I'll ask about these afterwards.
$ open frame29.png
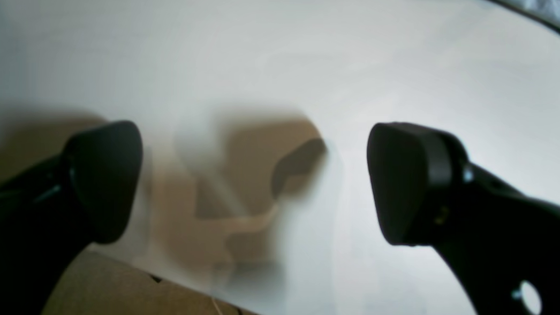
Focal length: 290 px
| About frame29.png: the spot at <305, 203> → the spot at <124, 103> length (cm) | 10.0 |
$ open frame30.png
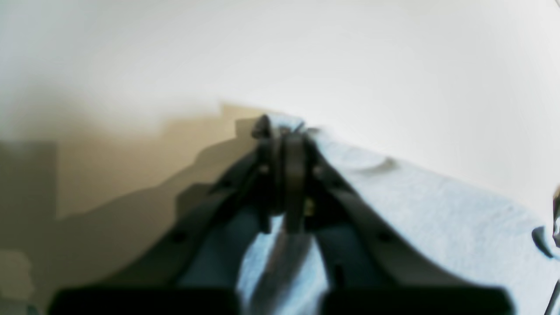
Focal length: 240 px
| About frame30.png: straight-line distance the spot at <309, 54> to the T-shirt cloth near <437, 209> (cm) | 14.3 |
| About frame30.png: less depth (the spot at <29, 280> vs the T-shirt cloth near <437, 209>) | spot at <29, 280> |
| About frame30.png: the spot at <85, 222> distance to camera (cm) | 10.2 |
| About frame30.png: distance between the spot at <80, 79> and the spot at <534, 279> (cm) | 36.2 |
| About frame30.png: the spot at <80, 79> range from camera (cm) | 10.1 |
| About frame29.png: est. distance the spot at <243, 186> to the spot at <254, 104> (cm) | 4.0 |
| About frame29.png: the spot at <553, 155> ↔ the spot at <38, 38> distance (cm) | 26.4 |
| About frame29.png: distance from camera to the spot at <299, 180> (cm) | 14.3 |
